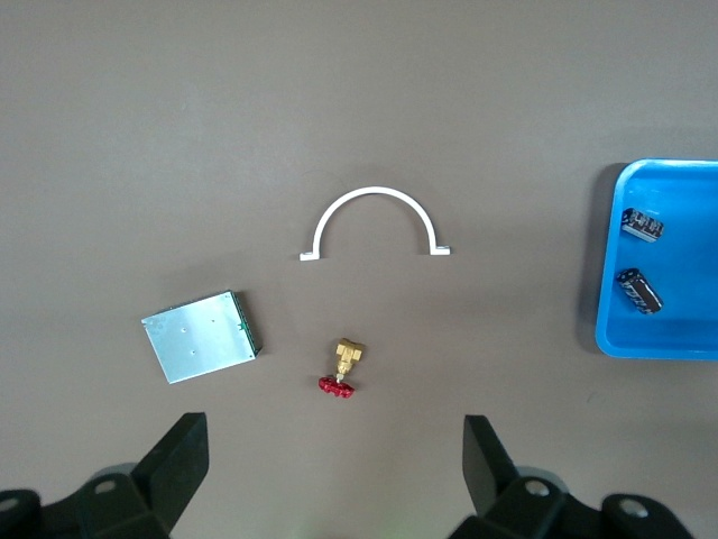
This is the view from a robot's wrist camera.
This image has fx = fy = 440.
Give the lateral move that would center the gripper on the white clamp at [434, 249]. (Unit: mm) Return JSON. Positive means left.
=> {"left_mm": -104}
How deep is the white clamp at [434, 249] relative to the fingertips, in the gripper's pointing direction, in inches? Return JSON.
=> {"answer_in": 16.3}
